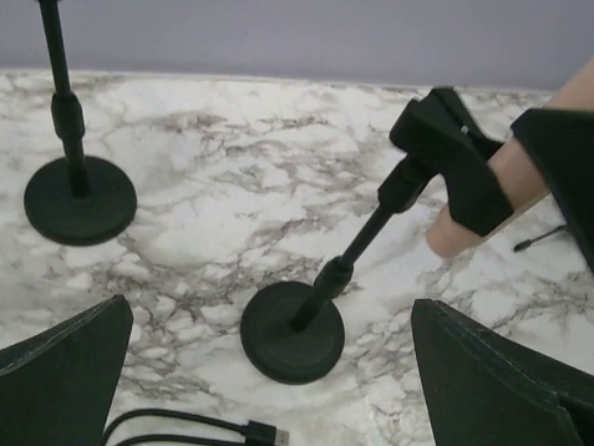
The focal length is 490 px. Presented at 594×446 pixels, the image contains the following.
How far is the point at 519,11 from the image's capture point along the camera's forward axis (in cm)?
72.7

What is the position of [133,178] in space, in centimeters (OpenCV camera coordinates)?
(-18.5, -5.0, 55.3)

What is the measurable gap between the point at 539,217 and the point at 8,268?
677mm

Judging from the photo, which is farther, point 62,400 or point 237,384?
point 237,384

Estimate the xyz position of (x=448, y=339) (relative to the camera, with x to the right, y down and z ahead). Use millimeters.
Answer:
(36, 28, 114)

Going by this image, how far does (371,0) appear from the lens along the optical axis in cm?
64.7

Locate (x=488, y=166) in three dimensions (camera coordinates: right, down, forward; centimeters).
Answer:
(9.4, -2.8, 24.0)

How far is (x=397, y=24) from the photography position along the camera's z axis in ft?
2.267

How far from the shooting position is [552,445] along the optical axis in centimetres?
7.0

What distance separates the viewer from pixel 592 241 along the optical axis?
6.96 inches

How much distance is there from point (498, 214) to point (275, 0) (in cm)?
47.7

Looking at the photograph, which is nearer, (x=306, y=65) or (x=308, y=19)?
(x=308, y=19)

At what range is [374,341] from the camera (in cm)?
52.5

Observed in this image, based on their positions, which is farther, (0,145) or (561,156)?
(0,145)

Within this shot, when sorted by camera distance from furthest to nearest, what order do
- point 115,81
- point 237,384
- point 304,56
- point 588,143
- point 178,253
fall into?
point 304,56 → point 115,81 → point 178,253 → point 237,384 → point 588,143

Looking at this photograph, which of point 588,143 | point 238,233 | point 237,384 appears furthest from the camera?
point 238,233

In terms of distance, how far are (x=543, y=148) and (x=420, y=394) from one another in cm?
37.9

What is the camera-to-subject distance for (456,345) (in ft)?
0.358

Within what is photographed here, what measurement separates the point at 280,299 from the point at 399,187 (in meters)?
0.245

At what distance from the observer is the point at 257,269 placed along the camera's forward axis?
0.534 metres

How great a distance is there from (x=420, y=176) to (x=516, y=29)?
23.66 inches

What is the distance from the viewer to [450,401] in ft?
0.370

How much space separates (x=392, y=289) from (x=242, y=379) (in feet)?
0.685
